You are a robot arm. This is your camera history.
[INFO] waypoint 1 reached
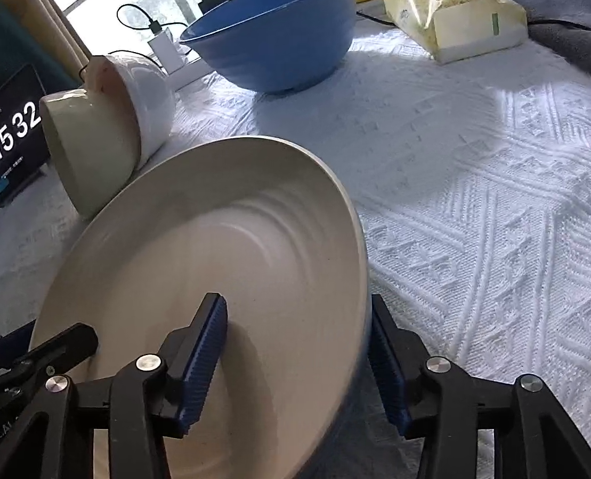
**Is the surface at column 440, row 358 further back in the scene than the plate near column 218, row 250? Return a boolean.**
false

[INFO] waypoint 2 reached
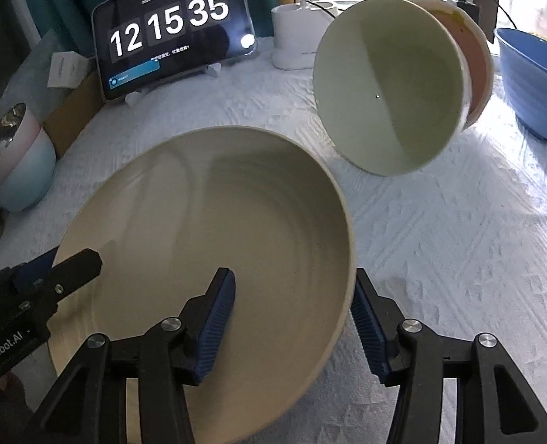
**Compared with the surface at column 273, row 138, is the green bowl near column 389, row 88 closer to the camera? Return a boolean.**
false

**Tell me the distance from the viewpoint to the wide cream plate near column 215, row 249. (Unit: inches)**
It's about 6.3 inches away.

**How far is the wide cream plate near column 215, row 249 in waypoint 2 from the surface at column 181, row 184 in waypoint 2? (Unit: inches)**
About 2.4 inches, straight-line.

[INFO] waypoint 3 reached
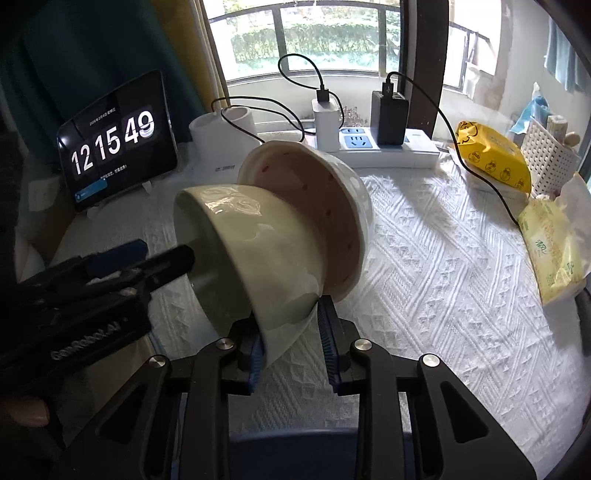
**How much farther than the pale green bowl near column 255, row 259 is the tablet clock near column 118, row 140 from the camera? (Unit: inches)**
It's 6.4 inches farther away.

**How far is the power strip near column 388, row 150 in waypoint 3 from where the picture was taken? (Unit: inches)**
Somewhere near 9.8 inches.

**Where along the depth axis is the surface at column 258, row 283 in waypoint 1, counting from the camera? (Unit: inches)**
Roughly 5.6 inches.

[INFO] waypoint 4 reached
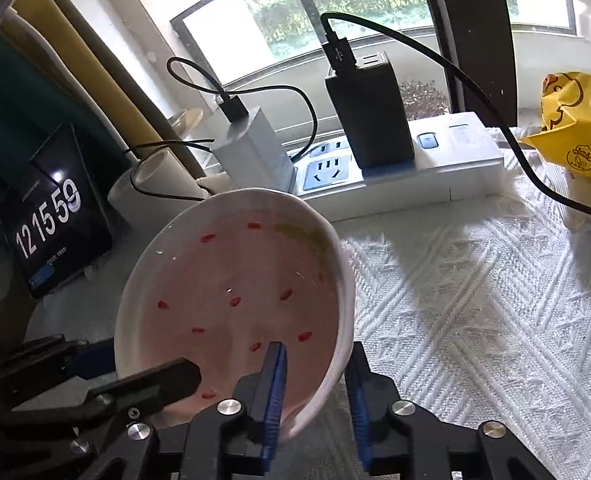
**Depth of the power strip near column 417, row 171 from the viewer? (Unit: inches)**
6.6 inches.

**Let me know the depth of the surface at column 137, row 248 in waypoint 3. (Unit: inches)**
About 6.2 inches from the camera.

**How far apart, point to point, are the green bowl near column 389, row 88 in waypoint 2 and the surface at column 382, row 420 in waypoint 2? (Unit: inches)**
9.0 inches

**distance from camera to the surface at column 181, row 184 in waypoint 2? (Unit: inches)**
The surface at column 181, row 184 in waypoint 2 sits about 7.3 inches away.

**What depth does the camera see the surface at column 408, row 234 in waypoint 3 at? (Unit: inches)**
The depth is 8.1 inches.

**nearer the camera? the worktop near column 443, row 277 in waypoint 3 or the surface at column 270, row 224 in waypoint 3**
Closer: the surface at column 270, row 224 in waypoint 3

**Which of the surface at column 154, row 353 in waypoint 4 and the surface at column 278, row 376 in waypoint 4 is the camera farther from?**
It would be the surface at column 154, row 353 in waypoint 4.

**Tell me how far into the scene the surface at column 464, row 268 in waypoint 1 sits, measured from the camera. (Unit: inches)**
Roughly 4.9 inches from the viewpoint.

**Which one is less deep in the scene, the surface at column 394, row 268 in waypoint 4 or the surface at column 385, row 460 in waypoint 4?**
The closer one is the surface at column 385, row 460 in waypoint 4.

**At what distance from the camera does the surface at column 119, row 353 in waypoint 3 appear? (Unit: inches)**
That's 6.1 inches.

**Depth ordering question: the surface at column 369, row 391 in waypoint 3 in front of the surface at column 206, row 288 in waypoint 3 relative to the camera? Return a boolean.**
true

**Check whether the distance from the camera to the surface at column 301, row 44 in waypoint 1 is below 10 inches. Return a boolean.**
true

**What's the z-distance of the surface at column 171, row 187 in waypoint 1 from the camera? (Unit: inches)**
The surface at column 171, row 187 in waypoint 1 sits about 7.4 inches away.

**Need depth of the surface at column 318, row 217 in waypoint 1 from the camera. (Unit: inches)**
The depth is 5.3 inches.

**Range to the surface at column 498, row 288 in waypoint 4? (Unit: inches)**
It's 4.9 inches away.

